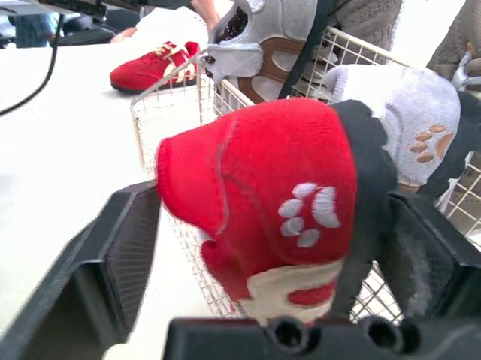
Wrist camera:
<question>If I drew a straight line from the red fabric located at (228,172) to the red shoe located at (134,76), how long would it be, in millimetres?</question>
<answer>About 471 millimetres.</answer>
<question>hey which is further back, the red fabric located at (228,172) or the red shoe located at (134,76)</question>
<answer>The red shoe.</answer>
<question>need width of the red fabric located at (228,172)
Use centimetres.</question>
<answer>About 4.9 centimetres.</answer>
